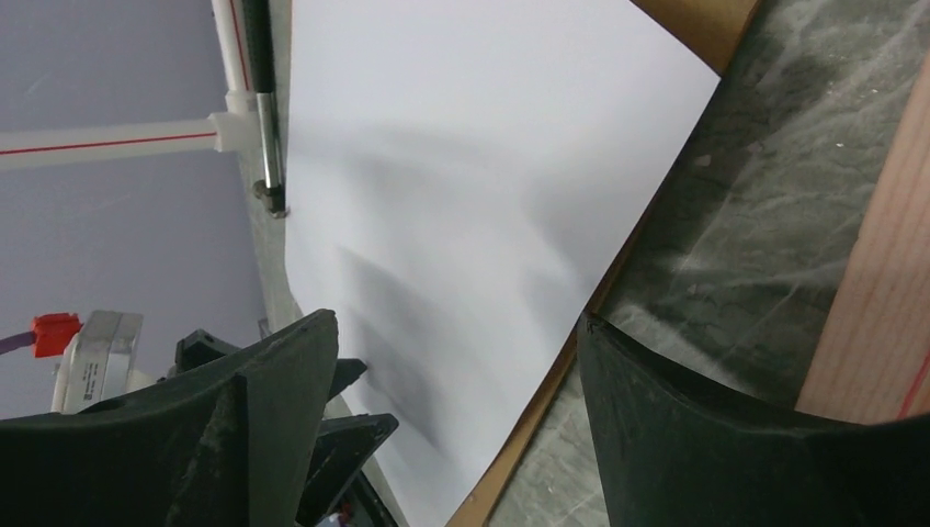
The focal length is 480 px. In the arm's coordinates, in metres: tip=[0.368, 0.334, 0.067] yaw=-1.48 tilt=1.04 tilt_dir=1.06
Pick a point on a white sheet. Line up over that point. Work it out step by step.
White sheet: at (495, 115)
Going straight down, the gripper lands at: (566, 285)
Error right in the picture: about -0.041 m
Error up in the picture: about 0.058 m
Picture right, in the arm's axes = (cos(yaw), sin(yaw)) = (cos(-1.48), sin(-1.48)) = (0.091, -0.996)
Picture up, in the arm's axes = (-sin(yaw), cos(yaw)) = (0.996, 0.091)
Move = error right * picture right + error up * picture up = -0.041 * (0.091, -0.996) + 0.058 * (0.996, 0.091) = (0.054, 0.046) m
New position = tip + move = (0.368, 0.334) + (0.054, 0.046) = (0.422, 0.380) m
Length of the move = sqrt(0.054^2 + 0.046^2) = 0.071 m
Already lined up (within 0.02 m)? 0.071 >= 0.02, so no
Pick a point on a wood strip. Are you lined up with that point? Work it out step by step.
Wood strip: at (866, 387)
Going straight down, the gripper lands at: (566, 285)
Error right in the picture: about 0.091 m
Error up in the picture: about 0.011 m (measured in the arm's xy plane; from this camera angle, the point appears below the landing spot)
Picture right, in the arm's axes = (cos(yaw), sin(yaw)) = (cos(-1.48), sin(-1.48)) = (0.091, -0.996)
Picture up, in the arm's axes = (-sin(yaw), cos(yaw)) = (0.996, 0.091)
Move = error right * picture right + error up * picture up = 0.091 * (0.091, -0.996) + 0.011 * (0.996, 0.091) = (0.019, -0.090) m
New position = tip + move = (0.368, 0.334) + (0.019, -0.090) = (0.387, 0.244) m
Length of the move = sqrt(0.019^2 + (-0.090)^2) = 0.092 m
Lined up (within 0.02 m)? 0.092 >= 0.02, so no
